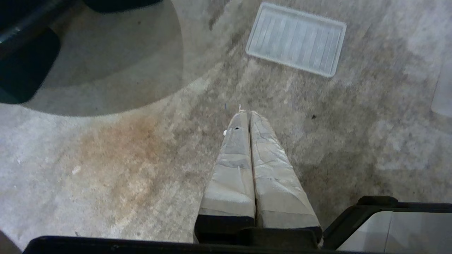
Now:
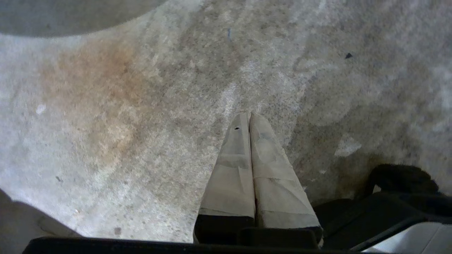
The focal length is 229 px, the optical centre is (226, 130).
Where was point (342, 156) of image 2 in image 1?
[327, 196]
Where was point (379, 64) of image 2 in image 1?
[337, 121]
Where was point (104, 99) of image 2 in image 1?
[129, 159]
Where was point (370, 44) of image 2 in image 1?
[327, 108]
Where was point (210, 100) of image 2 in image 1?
[214, 155]
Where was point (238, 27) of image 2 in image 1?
[232, 102]
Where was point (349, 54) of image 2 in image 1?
[313, 115]
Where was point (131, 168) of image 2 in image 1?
[144, 219]
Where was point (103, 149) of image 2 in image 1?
[122, 202]
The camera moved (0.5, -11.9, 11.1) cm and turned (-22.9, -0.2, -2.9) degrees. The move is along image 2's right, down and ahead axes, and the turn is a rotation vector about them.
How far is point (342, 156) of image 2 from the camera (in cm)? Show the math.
Match in image 1: (327, 196)
Lens distortion: small
Corrected for the turn = (327, 196) rotated by (22.9, 0.2, 2.9) degrees = (323, 108)
Parallax in y = 108 − 156 = -48 px
Pixels from centre = 108 − 130 = -22 px
Depth = (focal length × move down − pixels from centre × move ahead) / parallax = (229 × (-11.9) − (-22) × 11.1) / (-48) = (-2725.1 − (-244.2)) / (-48) = -2480.9 / (-48) = 51.7 cm
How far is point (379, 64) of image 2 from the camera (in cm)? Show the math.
Match in image 1: (337, 121)
Lens distortion: small
Corrected for the turn = (337, 121) rotated by (22.9, 0.2, 2.9) degrees = (352, 29)
Parallax in y = 29 − 64 = -35 px
Pixels from centre = 29 − 130 = -101 px
Depth = (focal length × move down − pixels from centre × move ahead) / parallax = (229 × (-11.9) − (-101) × 11.1) / (-35) = (-2725.1 − (-1121.1)) / (-35) = -1604 / (-35) = 45.8 cm
